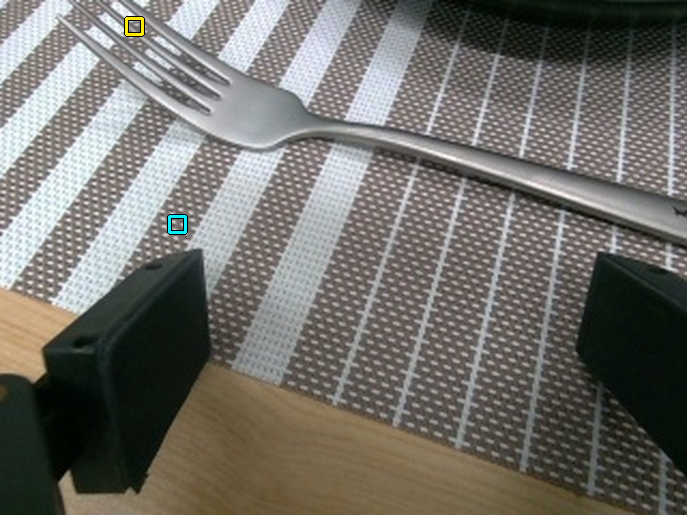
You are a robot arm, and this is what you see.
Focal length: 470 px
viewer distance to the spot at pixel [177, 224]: 11.6 centimetres
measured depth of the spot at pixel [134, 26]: 14.5 centimetres
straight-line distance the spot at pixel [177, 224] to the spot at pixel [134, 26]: 7.4 centimetres
